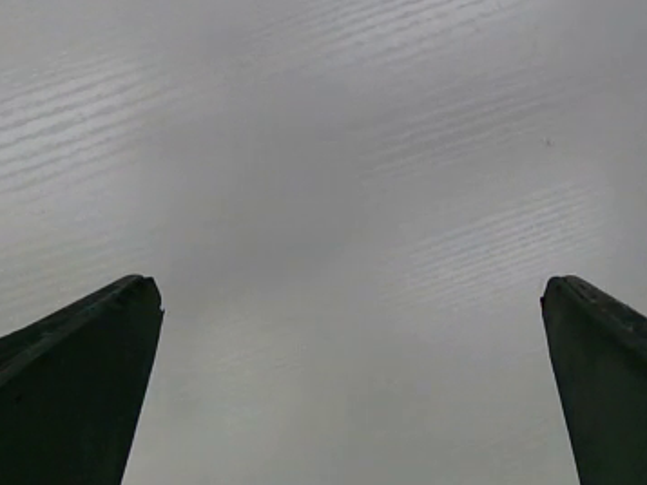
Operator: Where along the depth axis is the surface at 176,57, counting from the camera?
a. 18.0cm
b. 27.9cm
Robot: b.
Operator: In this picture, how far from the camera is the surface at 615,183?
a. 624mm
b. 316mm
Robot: b.
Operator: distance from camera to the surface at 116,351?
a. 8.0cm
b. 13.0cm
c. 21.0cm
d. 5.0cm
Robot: b.
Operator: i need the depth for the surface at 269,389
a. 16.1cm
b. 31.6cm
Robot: b.
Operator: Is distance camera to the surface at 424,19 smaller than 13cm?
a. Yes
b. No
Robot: b.
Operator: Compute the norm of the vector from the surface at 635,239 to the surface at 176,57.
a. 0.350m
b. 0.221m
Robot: b.
